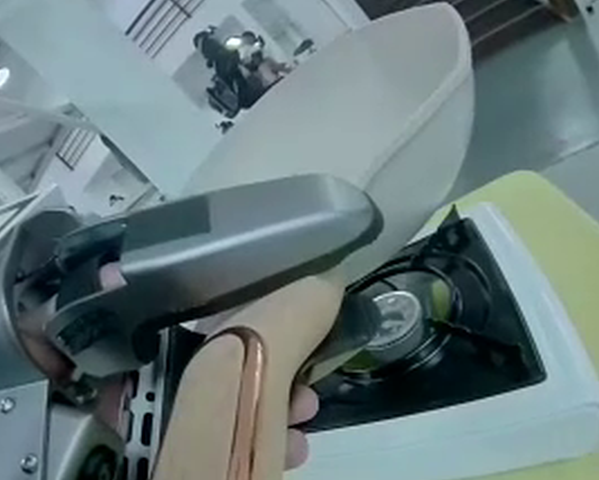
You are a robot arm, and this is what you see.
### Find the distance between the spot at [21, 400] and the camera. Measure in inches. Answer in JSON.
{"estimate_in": 2.8}

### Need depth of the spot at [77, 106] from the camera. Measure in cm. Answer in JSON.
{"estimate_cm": 103.4}

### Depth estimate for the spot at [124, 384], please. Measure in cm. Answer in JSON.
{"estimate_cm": 12.1}

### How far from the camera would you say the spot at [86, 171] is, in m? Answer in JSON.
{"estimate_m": 7.051}

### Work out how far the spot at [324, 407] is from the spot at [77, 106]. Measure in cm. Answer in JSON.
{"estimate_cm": 124.6}

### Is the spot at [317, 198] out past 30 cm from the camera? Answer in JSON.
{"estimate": false}

